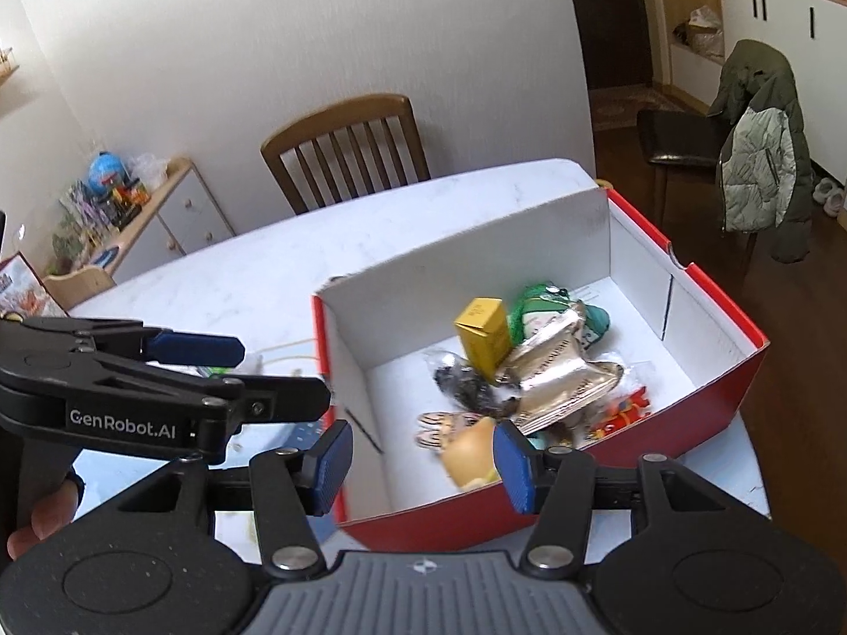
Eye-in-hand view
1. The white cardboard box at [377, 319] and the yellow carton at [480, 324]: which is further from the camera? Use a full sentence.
Between the white cardboard box at [377, 319] and the yellow carton at [480, 324], the greater distance from the camera belongs to the white cardboard box.
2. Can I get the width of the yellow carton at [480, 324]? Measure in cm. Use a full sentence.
The yellow carton at [480, 324] is approximately 3.9 cm in width.
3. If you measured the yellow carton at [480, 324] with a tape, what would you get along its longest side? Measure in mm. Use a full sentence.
The physical length of the yellow carton at [480, 324] comes to roughly 56 mm.
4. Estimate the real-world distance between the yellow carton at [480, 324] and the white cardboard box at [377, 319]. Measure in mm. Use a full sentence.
The direct distance between the yellow carton at [480, 324] and the white cardboard box at [377, 319] works out to 109 mm.
